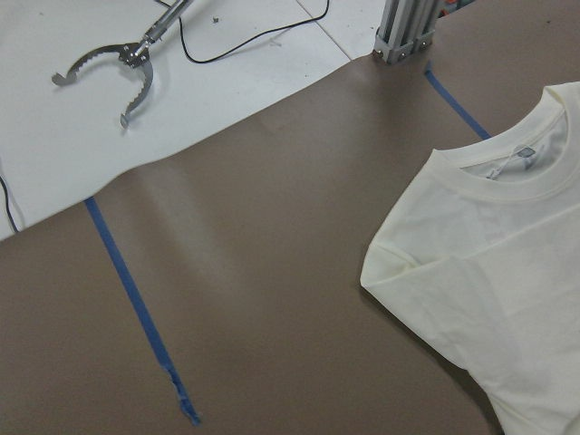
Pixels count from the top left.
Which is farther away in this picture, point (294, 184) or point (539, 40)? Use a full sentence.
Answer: Between point (294, 184) and point (539, 40), the object deeper in the scene is point (539, 40).
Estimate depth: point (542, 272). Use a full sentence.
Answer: The distance between the lens and point (542, 272) is 399 millimeters.
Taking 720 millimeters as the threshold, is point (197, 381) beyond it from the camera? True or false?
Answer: false
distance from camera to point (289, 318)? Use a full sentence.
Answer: Point (289, 318) sits 388 millimeters from the camera.
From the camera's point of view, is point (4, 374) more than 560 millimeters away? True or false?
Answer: false
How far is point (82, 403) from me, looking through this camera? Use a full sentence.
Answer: Looking through the camera, point (82, 403) is about 361 millimeters away.
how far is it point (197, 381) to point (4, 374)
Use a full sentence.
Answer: The real-world distance between point (197, 381) and point (4, 374) is approximately 172 millimeters.
